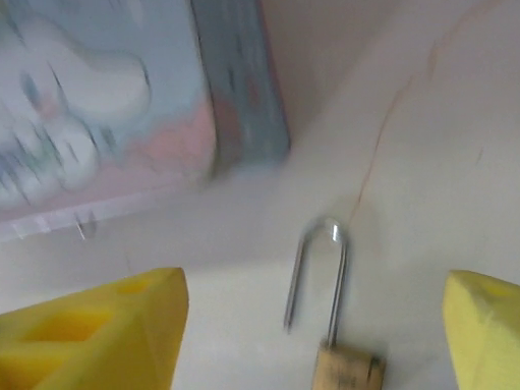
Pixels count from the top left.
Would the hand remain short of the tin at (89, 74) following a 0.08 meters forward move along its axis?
no

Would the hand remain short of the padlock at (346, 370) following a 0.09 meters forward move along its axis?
no

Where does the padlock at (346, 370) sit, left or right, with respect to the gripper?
right

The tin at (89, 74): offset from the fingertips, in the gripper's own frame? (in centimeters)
left by 7.5, up by 3.4, forward by 5.7

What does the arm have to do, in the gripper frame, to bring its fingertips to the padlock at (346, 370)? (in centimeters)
right by 1.4, down by 9.5, forward by 4.3

